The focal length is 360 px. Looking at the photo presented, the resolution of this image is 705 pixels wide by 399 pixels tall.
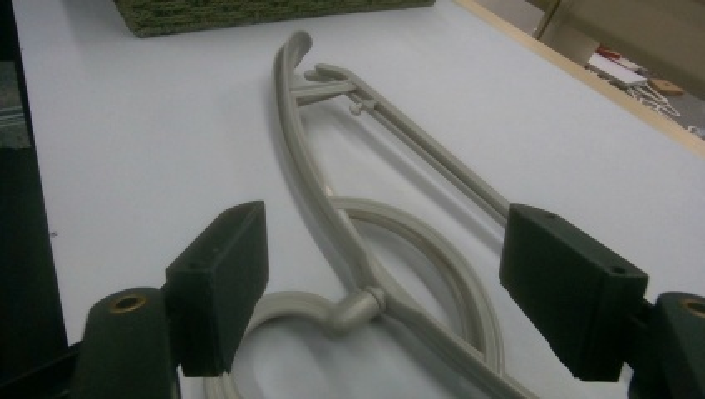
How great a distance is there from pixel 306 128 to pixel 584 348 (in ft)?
0.77

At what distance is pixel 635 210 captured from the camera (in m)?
0.28

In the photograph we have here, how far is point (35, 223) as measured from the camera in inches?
8.20

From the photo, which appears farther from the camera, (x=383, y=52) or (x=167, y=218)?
(x=383, y=52)

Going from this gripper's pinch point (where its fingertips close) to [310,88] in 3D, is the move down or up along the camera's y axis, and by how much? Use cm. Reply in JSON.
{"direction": "up", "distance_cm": 8.9}

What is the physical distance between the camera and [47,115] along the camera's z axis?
0.24m

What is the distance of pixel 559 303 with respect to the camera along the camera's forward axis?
0.264ft

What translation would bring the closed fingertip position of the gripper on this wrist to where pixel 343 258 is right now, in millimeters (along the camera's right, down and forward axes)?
(-14, 27, 93)

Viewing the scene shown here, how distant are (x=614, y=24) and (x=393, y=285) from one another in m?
1.84

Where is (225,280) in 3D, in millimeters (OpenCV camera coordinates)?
(-26, 17, 74)

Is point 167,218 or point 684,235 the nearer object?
point 167,218

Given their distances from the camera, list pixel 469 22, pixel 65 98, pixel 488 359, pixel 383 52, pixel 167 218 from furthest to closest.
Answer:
pixel 469 22
pixel 383 52
pixel 65 98
pixel 167 218
pixel 488 359

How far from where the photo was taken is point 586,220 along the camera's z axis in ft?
0.86

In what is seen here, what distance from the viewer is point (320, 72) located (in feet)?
0.97

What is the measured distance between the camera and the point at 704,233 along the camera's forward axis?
0.891 ft

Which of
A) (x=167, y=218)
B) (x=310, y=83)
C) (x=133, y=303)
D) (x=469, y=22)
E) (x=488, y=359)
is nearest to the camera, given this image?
(x=133, y=303)

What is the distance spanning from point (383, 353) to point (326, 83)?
7.71 inches

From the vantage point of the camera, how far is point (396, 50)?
0.39 metres

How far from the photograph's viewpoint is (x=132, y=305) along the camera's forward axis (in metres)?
0.07

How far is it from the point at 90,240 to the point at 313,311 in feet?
0.40

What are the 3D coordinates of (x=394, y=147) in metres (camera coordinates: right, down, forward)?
(0.033, -0.040, 0.280)

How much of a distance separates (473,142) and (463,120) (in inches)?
1.15

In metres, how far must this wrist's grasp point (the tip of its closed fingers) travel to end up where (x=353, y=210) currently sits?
0.11

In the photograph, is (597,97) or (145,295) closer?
(145,295)

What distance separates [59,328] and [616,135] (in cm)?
44.5

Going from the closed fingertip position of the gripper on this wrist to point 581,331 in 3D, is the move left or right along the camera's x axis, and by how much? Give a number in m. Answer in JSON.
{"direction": "right", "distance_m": 0.038}

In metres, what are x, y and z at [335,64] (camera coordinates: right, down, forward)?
(-0.016, -0.129, 0.346)
